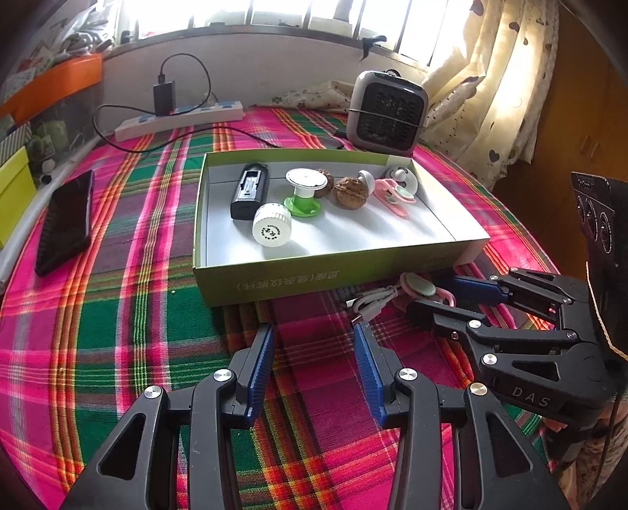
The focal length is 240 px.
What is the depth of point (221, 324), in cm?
13.2
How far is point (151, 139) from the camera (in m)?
0.296
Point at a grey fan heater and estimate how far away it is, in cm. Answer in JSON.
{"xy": [389, 107], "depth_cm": 28.9}
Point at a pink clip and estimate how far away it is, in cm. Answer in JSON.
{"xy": [389, 192], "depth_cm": 23.5}
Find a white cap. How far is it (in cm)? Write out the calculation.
Position in the image: (273, 220)
Edge pixels: (271, 247), (272, 203)
Apparent span = √((272 - 271)² + (247 - 203)²) = 44 px
Actual span ≈ 3.1 cm
Depth = focal length · actual span / apparent span = 240 · 3.1 / 44 = 16.9 cm
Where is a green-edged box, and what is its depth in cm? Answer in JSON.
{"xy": [225, 246], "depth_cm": 16.6}
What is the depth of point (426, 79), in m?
0.436
